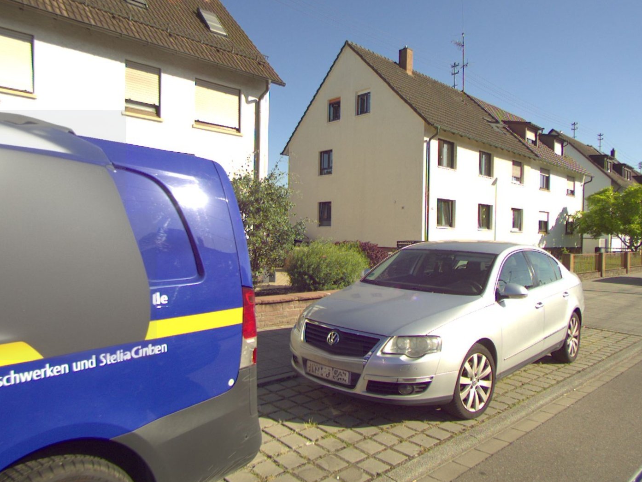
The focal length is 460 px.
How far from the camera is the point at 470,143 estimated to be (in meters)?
23.3

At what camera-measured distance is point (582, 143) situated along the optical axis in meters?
44.3

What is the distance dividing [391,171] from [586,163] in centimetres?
2188

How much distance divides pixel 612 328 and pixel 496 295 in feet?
16.7

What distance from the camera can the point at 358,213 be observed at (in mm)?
23218

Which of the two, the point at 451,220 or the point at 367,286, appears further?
the point at 451,220

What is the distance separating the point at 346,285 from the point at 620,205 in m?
32.0

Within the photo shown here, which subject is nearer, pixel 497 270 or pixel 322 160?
pixel 497 270

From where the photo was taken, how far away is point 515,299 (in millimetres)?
4536

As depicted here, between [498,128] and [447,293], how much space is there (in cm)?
2560

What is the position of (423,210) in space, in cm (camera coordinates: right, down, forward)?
(451, -132, 2064)

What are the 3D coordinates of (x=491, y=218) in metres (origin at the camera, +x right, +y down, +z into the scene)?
(9.18, -1.17, 25.50)

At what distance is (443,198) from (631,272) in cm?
825

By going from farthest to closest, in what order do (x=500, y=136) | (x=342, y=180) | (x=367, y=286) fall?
(x=500, y=136) > (x=342, y=180) > (x=367, y=286)

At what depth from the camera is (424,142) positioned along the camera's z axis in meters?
20.6

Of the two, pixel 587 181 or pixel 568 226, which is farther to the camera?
pixel 587 181

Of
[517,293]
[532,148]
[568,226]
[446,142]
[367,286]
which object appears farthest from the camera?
[568,226]

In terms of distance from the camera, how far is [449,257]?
5167 mm

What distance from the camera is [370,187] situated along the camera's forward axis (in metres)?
22.7

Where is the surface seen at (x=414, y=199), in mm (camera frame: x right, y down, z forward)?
(4191, -1774, 20922)

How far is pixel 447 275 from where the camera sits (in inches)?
237

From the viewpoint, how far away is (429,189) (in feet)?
68.0

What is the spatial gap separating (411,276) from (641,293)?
11381mm
